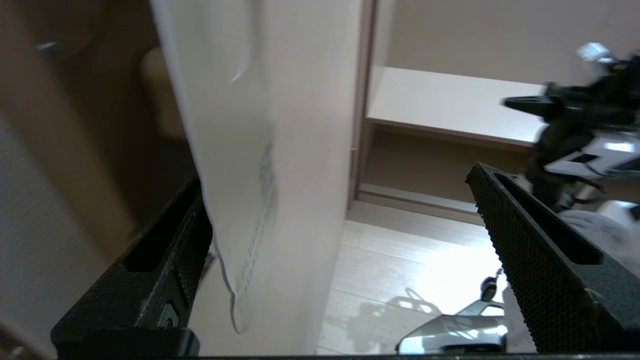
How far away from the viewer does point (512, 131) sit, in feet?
Approximately 3.7 ft.
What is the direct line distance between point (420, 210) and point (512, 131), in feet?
Best guess: 1.5 ft.
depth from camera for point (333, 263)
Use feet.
Close to 3.6 ft.
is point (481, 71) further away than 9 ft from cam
no
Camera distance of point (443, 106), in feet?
The depth is 4.1 ft.
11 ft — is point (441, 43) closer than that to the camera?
yes
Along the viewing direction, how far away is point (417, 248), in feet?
Maybe 4.1 ft.
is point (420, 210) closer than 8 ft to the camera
yes
